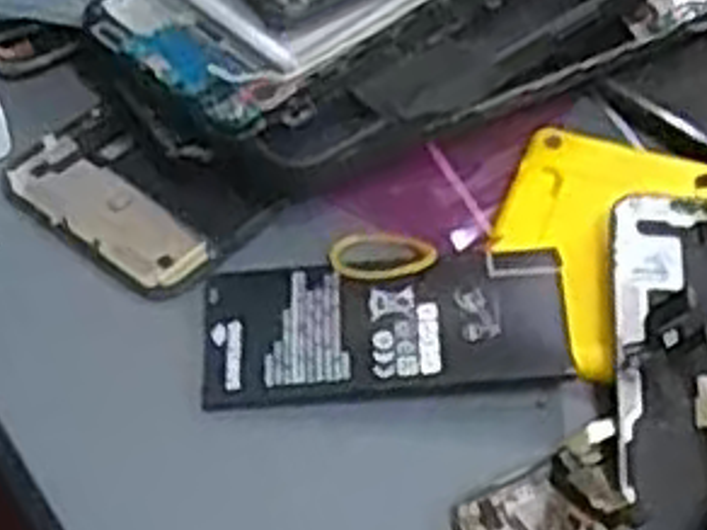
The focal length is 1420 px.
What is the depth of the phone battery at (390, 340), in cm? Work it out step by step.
Endpoints: (202, 344), (565, 314)
Real size ≈ 9.9 cm
Size in the image = √((565 - 202)² + (344 - 314)²) = 364 px
Distance from the camera = focal length × real size / size in the image = 1420 × 9.9 / 364 = 38.6 cm
